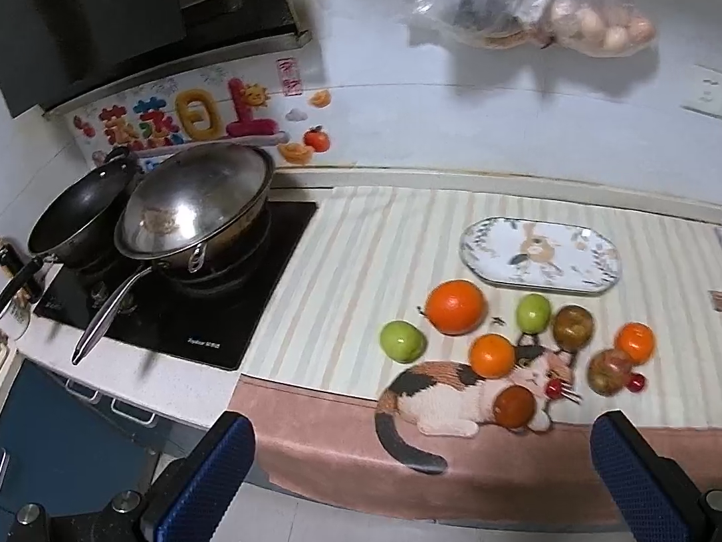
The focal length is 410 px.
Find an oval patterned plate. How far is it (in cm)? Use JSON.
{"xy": [541, 255], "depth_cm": 67.3}
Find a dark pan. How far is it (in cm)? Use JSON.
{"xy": [80, 219], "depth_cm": 73.7}
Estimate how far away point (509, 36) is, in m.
0.511
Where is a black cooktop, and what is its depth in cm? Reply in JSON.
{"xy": [199, 308], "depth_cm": 64.0}
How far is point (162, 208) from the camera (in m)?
0.538
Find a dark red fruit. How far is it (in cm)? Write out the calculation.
Pixel: (514, 406)
Edges: (506, 428), (523, 386)
Apparent size = √((523 - 506)² + (428 - 386)²) = 45 px
Real size ≈ 5.6 cm
Depth = focal length · real size / apparent size = 410 · 5.6 / 45 = 51.0 cm
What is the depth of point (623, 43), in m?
0.448
